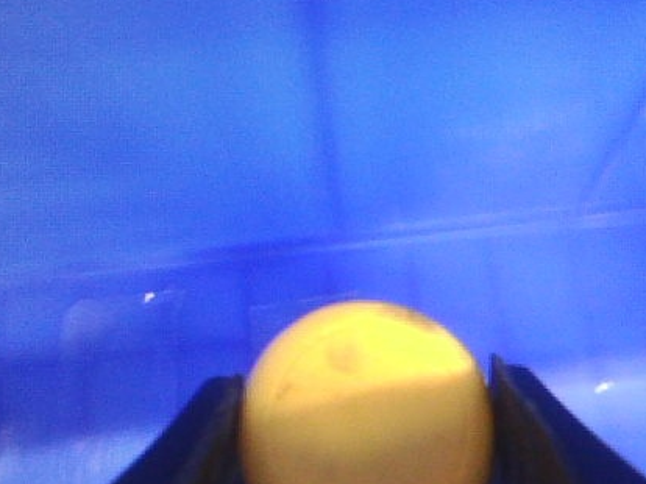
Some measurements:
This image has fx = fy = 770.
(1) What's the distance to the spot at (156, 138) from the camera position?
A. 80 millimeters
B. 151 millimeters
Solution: B
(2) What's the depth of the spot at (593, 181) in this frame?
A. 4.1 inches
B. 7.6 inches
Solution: B
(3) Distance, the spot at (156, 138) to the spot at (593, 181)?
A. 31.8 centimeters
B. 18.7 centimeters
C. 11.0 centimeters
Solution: C
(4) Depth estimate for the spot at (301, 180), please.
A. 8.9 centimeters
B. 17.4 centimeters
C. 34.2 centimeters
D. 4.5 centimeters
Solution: B
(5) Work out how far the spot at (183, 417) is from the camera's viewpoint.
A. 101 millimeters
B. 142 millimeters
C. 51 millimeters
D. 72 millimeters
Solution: A
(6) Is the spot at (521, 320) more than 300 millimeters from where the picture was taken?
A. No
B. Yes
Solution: A
